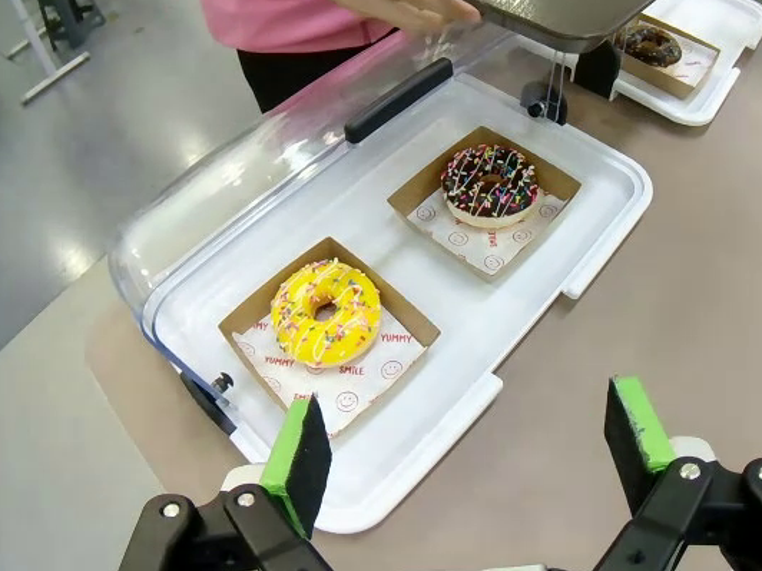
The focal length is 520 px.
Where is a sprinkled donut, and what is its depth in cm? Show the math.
Pixel: (490, 179)
Edge pixels: (441, 186), (537, 186)
Span in the image = 537 - 441 = 96 px
Real span: about 9.1 cm
Depth = focal length * real span / span in the image = 520 * 9.1 / 96 = 49.3 cm
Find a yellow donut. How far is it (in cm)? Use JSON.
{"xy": [331, 341], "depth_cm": 40.1}
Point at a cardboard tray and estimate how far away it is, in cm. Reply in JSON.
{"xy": [252, 311], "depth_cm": 43.2}
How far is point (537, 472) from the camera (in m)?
0.373
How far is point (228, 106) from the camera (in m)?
2.009
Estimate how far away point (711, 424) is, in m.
0.389
